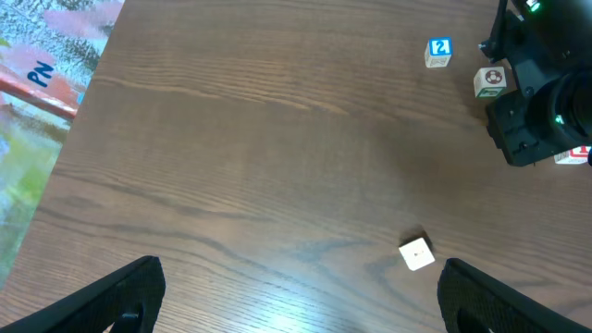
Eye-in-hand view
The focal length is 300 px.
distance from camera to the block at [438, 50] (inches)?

Around 17.0 in.

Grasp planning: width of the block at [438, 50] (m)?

Around 0.036 m.

